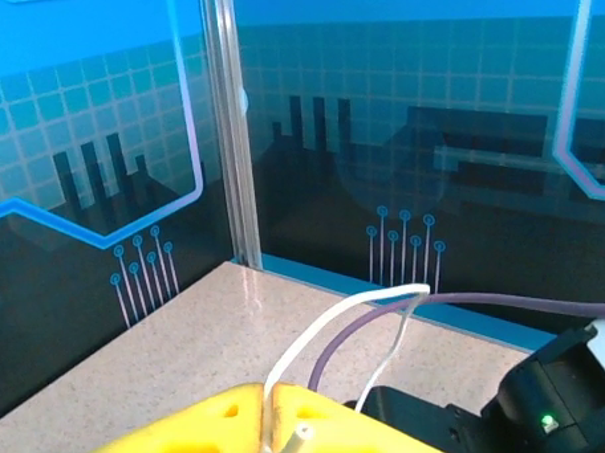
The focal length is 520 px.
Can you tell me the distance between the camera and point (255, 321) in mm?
785

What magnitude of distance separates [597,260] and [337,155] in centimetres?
37.7

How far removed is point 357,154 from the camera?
79.4 cm

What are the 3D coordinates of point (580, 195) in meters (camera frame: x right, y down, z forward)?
(0.333, -0.037, 0.647)

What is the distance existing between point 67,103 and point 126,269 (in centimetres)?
26.3

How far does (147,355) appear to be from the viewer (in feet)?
2.37

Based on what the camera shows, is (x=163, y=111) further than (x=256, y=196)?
No

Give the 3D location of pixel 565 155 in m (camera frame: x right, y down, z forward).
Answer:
(0.311, -0.084, 0.636)

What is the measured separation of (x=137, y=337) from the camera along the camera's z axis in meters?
0.77

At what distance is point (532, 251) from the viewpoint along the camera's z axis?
0.71 m

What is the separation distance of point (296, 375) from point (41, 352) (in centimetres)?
34.5

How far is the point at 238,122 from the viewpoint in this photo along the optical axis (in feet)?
2.85

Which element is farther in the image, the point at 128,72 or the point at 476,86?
the point at 128,72

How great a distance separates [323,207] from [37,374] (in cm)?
49.9

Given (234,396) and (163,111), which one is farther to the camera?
(163,111)

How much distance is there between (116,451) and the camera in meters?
0.07

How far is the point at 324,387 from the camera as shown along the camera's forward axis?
65.6cm
